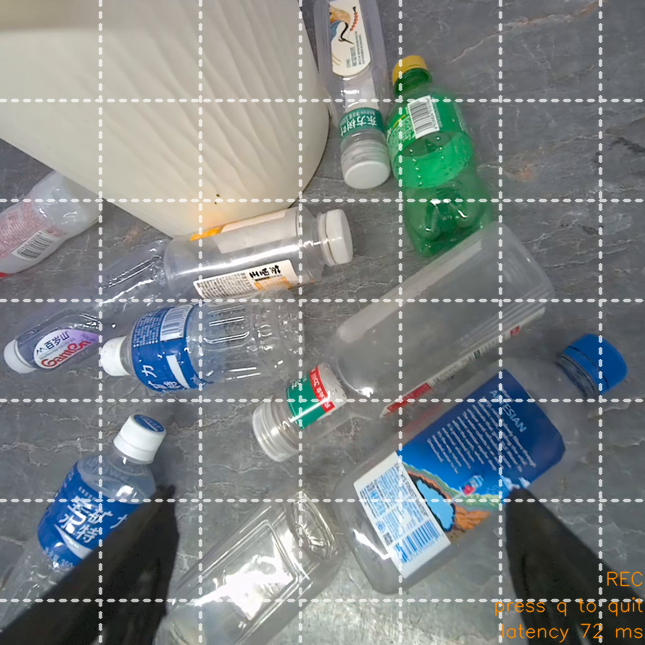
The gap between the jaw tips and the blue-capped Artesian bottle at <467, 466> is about 13 centimeters.
